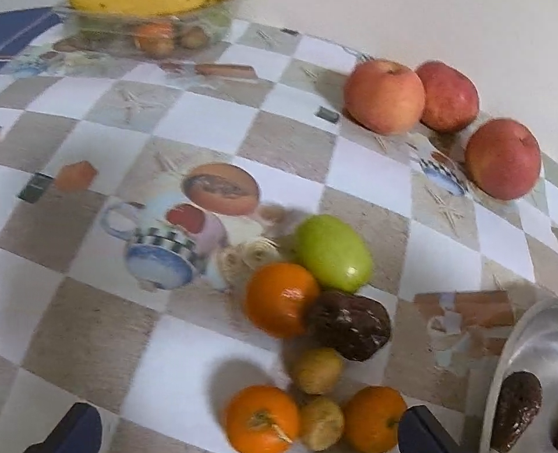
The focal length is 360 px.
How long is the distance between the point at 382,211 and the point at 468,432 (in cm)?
16.1

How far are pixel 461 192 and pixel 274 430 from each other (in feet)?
0.834

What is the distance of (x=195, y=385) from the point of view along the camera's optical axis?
0.164 meters

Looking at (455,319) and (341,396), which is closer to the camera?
(341,396)

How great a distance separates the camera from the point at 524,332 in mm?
200

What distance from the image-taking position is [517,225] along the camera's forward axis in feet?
0.944

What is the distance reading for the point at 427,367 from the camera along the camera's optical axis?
0.196 meters

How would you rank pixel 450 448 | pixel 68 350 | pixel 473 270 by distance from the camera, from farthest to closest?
pixel 473 270, pixel 68 350, pixel 450 448

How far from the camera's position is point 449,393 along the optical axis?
0.189 metres

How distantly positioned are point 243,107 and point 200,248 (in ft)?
0.449

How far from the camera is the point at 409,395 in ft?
0.604

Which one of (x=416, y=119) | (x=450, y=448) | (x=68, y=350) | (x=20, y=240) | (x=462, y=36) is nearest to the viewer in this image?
(x=450, y=448)

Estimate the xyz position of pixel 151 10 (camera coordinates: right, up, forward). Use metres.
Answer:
(-0.108, 0.208, 0.275)

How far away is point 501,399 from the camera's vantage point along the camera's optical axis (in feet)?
0.578

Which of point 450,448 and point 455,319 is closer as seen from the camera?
point 450,448

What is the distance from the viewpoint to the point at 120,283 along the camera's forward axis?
0.187 metres

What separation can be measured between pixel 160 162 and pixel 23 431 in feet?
0.628

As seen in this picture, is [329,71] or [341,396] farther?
[329,71]

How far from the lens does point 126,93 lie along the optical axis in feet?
0.904

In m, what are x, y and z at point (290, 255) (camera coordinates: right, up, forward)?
(0.007, -0.018, 0.218)

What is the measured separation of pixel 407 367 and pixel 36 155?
0.299m

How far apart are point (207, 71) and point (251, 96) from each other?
0.188 feet

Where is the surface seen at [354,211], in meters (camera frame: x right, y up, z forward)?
(0.052, 0.012, 0.243)
